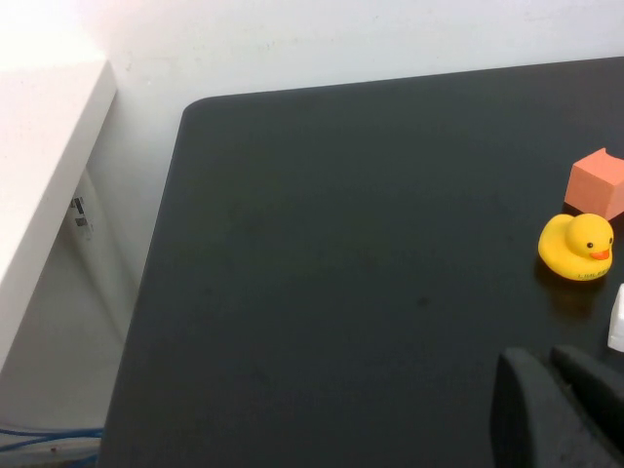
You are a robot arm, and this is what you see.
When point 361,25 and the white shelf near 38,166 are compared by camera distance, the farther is point 361,25.
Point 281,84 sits 26.5 inches from the camera.
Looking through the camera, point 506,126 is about 22.5 inches away.
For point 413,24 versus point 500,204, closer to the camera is point 500,204.
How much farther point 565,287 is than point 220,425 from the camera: 2.3 inches.
